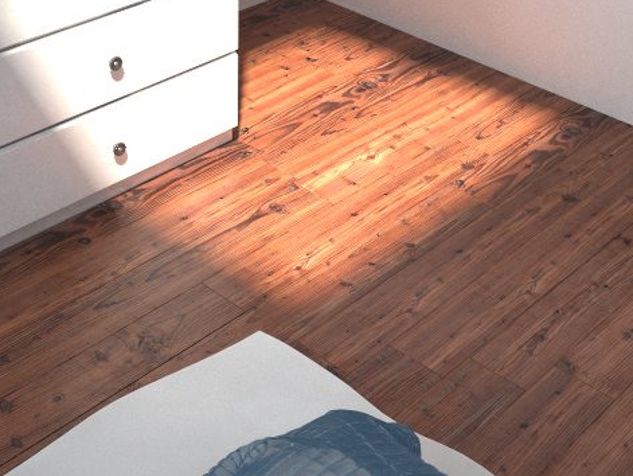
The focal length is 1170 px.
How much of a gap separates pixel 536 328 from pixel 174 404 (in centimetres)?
73

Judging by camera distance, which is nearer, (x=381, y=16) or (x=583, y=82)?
(x=583, y=82)

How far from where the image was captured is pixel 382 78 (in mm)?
3262

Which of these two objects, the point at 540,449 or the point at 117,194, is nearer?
the point at 540,449

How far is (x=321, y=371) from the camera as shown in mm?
2266

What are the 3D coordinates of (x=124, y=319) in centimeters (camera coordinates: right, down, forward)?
(-38, 15, 240)

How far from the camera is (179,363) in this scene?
7.53 ft

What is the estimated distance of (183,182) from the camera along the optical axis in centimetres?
280

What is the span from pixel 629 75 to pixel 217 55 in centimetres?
109

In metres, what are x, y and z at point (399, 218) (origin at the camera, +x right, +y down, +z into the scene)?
(0.19, -0.05, 2.70)

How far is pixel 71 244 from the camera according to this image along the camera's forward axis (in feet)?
8.51

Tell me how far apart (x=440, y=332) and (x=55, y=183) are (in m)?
0.87

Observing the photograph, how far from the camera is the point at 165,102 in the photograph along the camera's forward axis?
8.81 ft

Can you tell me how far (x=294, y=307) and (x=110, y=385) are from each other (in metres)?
0.40

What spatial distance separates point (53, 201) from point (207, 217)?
341mm

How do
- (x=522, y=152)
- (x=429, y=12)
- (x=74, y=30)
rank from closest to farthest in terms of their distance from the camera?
(x=74, y=30) < (x=522, y=152) < (x=429, y=12)

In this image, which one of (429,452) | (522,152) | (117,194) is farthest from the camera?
(522,152)

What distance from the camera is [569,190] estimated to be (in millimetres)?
2816

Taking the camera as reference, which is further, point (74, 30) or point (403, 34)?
point (403, 34)

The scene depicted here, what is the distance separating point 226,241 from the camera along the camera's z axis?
2.61 m

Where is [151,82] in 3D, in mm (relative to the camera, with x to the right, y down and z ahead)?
(-369, -346, 2624)

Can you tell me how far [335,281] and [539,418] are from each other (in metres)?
0.53

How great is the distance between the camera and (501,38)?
3.26m
